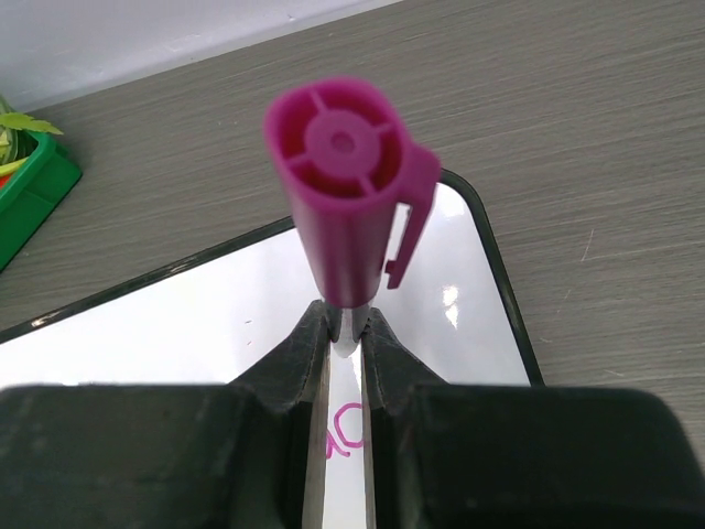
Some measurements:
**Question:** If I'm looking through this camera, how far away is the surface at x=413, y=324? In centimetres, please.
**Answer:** That's 18.7 cm.

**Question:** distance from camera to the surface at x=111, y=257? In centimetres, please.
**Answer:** The depth is 45.4 cm.

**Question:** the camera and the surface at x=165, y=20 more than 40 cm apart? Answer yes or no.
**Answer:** Yes

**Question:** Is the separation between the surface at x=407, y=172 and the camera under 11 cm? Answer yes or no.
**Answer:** Yes

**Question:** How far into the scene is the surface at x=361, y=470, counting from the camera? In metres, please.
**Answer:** Looks like 0.202 m.

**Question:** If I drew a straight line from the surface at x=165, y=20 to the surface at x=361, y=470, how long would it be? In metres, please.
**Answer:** Estimated: 0.548 m.

